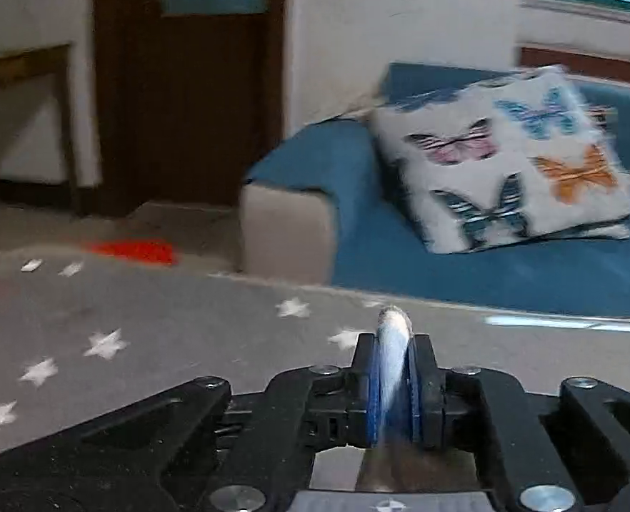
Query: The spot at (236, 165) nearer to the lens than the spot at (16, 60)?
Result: no
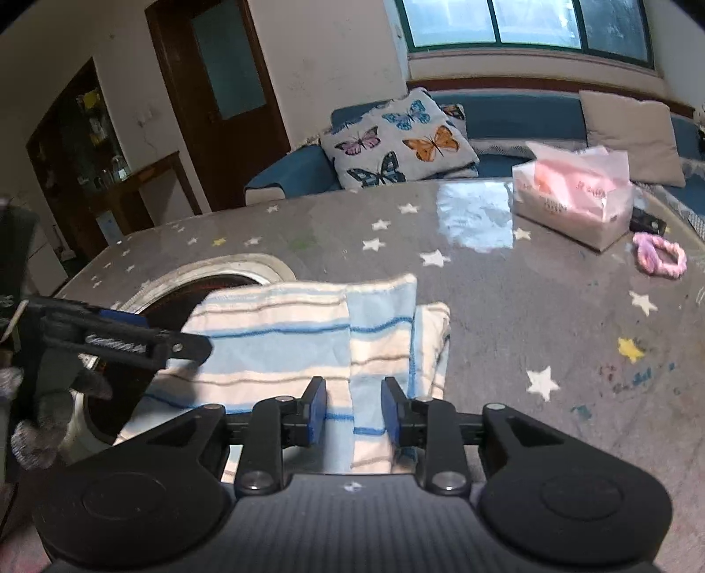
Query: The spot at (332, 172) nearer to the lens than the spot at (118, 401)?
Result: no
